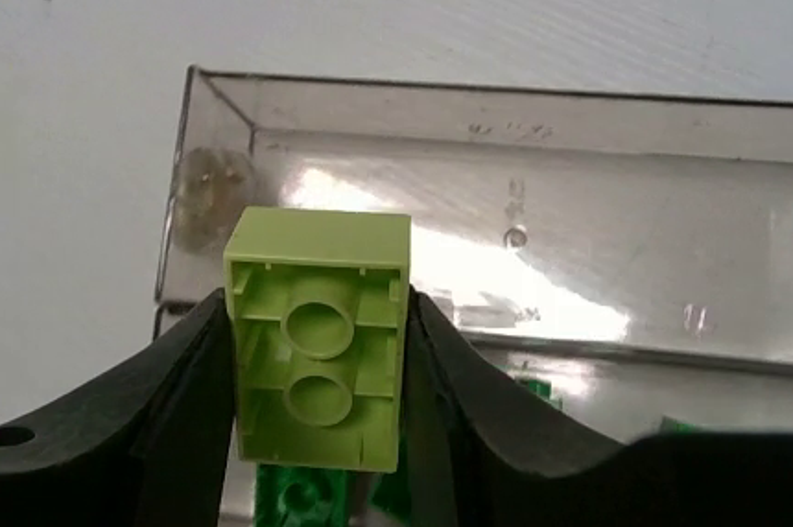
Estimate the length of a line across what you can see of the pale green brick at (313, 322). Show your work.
Real span ≈ 5.0 cm
Endpoints: (306, 467), (320, 211)
Span in pixels = √((320 - 306)² + (467 - 211)²) = 256 px
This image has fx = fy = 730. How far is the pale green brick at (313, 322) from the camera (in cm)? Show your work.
Depth = focal length · real span / span in pixels = 730 · 5.0 / 256 = 14.3 cm
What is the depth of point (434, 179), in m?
0.28
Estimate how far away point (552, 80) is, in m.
0.28
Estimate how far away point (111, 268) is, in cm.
30.0
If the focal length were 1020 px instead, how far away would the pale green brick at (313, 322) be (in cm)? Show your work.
Depth = focal length · real span / span in pixels = 1020 · 5.0 / 256 = 19.9 cm
